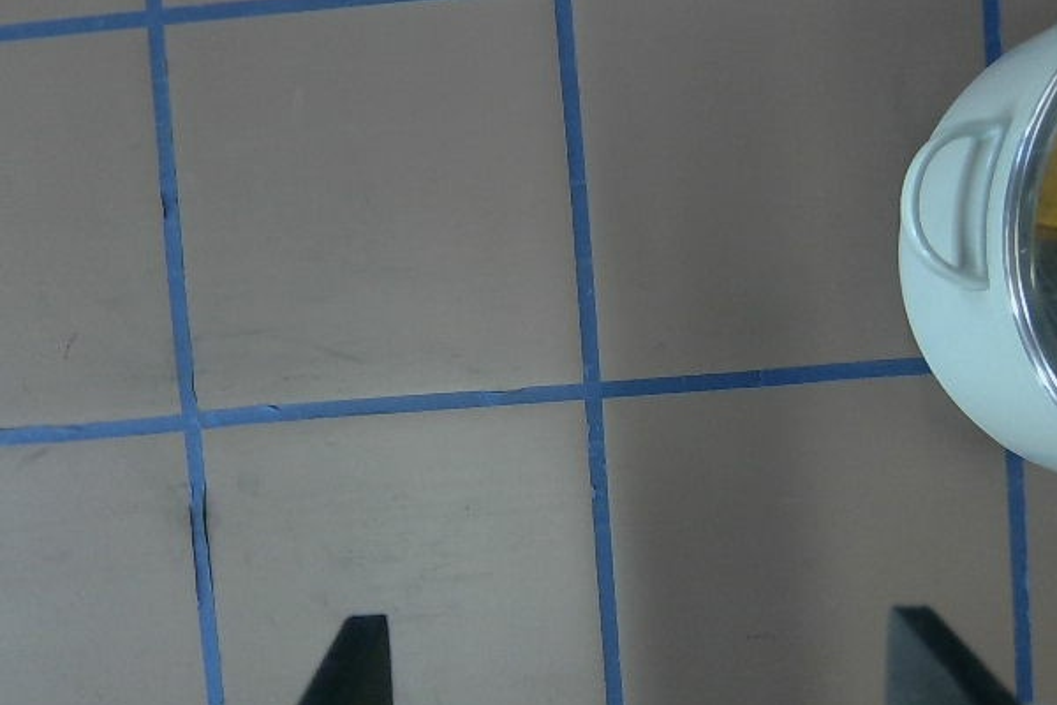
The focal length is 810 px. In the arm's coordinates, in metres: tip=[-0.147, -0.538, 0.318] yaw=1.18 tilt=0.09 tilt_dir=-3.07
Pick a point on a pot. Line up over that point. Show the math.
Pot: at (1015, 185)
Where the gripper would land: (612, 423)
Offset right in the picture ≈ 0.164 m
Offset up in the picture ≈ 0.114 m
Picture right, in the arm's axes = (cos(yaw), sin(yaw)) = (cos(1.18), sin(1.18)) = (0.381, 0.925)
Picture up, in the arm's axes = (-sin(yaw), cos(yaw)) = (-0.925, 0.381)
Move = offset right * picture right + offset up * picture up = 0.164 * (0.381, 0.925) + 0.114 * (-0.925, 0.381) = (-0.043, 0.195) m
Target = tip + move = (-0.147, -0.538) + (-0.043, 0.195) = (-0.190, -0.343) m
Distance to move = sqrt((-0.043)^2 + 0.195^2) = 0.200 m
Lined up before moving (within 0.02 m)? 0.200 >= 0.02, so no
